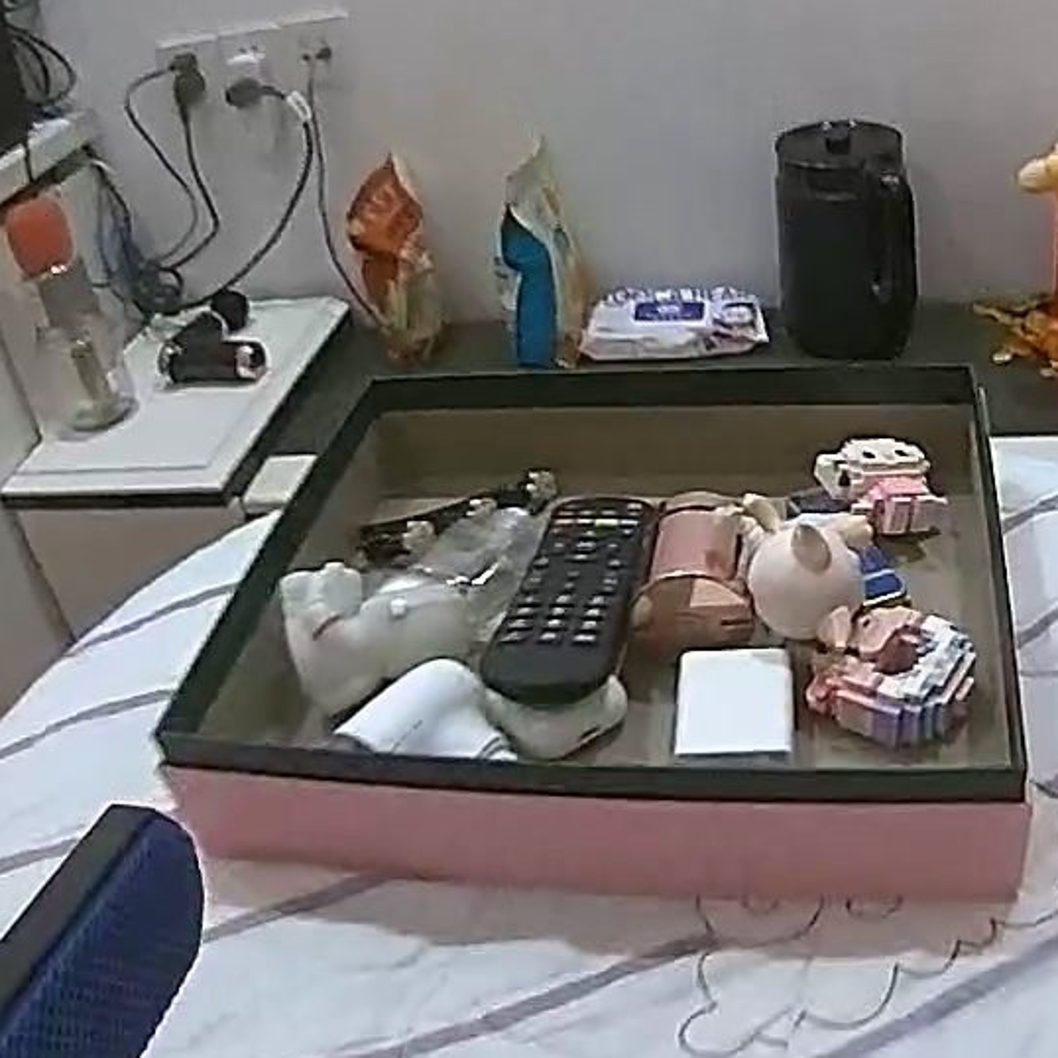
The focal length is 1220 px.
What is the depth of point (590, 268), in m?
1.38
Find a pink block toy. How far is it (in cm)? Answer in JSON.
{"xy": [897, 677], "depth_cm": 40.7}
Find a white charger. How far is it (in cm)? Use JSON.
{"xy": [732, 699], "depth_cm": 40.6}
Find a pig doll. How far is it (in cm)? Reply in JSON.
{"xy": [795, 577], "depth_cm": 41.5}
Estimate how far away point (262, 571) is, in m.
0.45
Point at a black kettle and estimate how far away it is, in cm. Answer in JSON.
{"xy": [838, 240], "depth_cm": 117.9}
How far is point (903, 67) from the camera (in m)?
1.22
